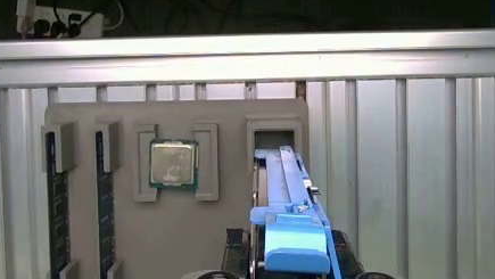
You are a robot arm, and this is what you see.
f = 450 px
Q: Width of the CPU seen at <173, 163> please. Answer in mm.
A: 36
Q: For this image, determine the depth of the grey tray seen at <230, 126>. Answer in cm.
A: 34.8
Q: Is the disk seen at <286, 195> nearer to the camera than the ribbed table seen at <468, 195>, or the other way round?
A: disk
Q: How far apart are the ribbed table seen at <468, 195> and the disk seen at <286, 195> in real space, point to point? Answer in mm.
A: 249
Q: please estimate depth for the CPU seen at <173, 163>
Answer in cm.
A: 33.8
